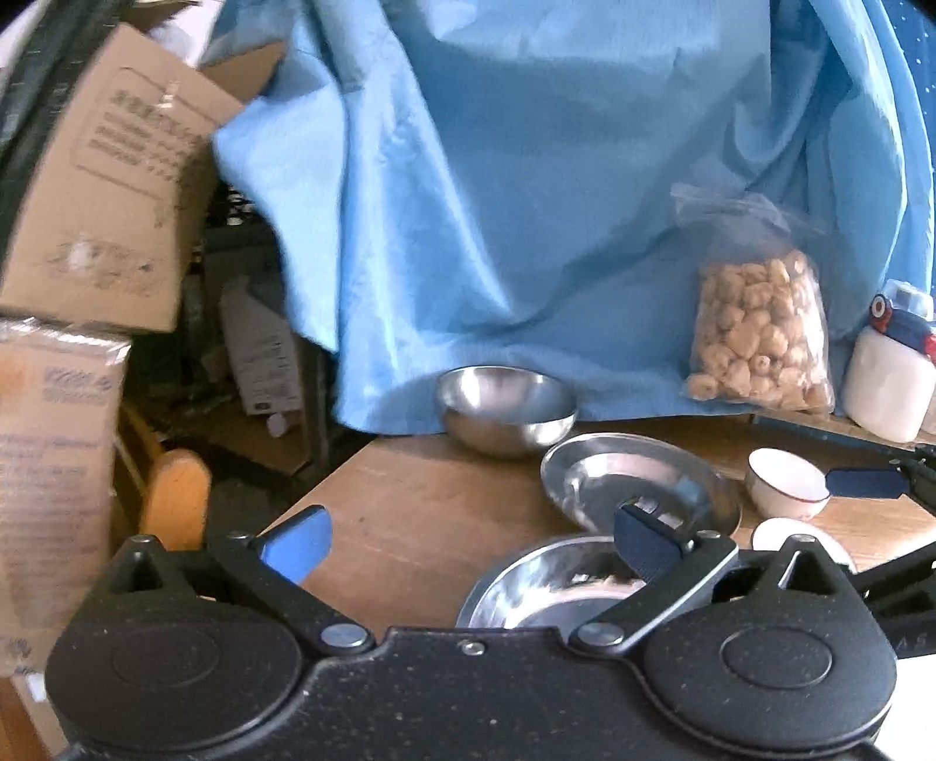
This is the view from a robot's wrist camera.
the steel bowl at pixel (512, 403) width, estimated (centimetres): 11.6
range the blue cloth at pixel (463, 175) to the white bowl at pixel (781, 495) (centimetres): 38.8
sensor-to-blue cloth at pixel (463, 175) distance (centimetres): 36.4
